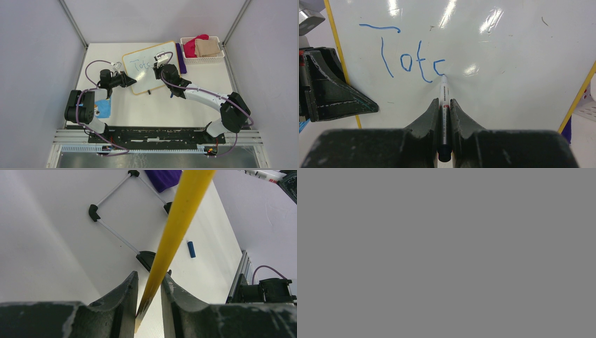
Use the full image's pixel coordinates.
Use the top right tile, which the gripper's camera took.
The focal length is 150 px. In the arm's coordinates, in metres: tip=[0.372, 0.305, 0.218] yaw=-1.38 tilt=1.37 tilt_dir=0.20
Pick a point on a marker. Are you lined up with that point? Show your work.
Marker: at (444, 101)
Spot straight below the gripper: (445, 101)
Error right in the picture ≈ -0.001 m
Error up in the picture ≈ -0.005 m
Picture right, in the arm's axes = (cos(yaw), sin(yaw)) = (cos(-1.38), sin(-1.38)) = (0.190, -0.982)
Picture up, in the arm's axes = (-sin(yaw), cos(yaw)) = (0.982, 0.190)
Move = error right × picture right + error up × picture up = -0.001 × (0.190, -0.982) + (-0.005) × (0.982, 0.190) = (-0.005, 0.000) m
New position = tip + move = (0.372, 0.305) + (-0.005, 0.000) = (0.367, 0.305) m
Distance to move = √((-0.005)² + 0.000²) = 0.005 m
Lined up (within 0.02 m)? 0.005 < 0.02, so yes
